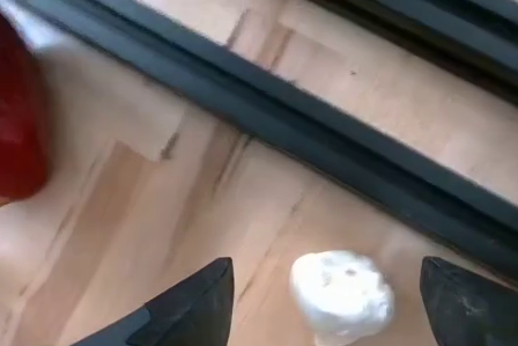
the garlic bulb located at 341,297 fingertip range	0.014 metres
